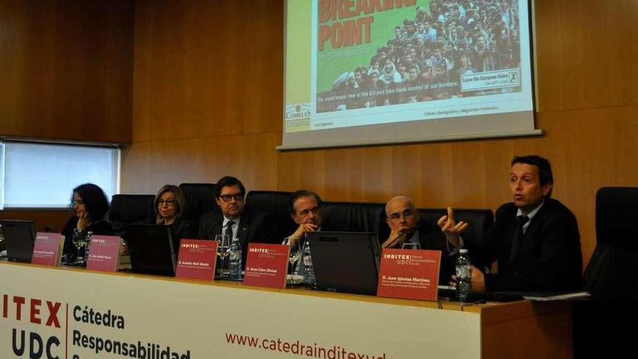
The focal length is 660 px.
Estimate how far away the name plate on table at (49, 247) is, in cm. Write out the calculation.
Edge pixels: (51, 232), (45, 266)
Actual span: about 15.0 cm
Span in the image = sqrt((51 - 45)^2 + (266 - 232)^2) = 35 px
Distance = focal length * actual span / span in the image = 660 * 15.0 / 35 = 282.9 cm
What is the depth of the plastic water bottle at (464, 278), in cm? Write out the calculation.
Edge pixels: (462, 248), (464, 302)
Actual span: about 15.2 cm
Span in the image = sqrt((464 - 462)^2 + (302 - 248)^2) = 54 px
Distance = focal length * actual span / span in the image = 660 * 15.2 / 54 = 185.8 cm
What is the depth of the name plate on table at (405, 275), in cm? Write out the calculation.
Edge pixels: (378, 275), (439, 275)
Actual span: about 16.6 cm
Span in the image = 439 - 378 = 61 px
Distance = focal length * actual span / span in the image = 660 * 16.6 / 61 = 179.6 cm
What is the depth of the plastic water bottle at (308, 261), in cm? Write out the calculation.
Edge pixels: (305, 241), (311, 287)
Actual span: about 16.3 cm
Span in the image = sqrt((311 - 305)^2 + (287 - 241)^2) = 46 px
Distance = focal length * actual span / span in the image = 660 * 16.3 / 46 = 233.9 cm
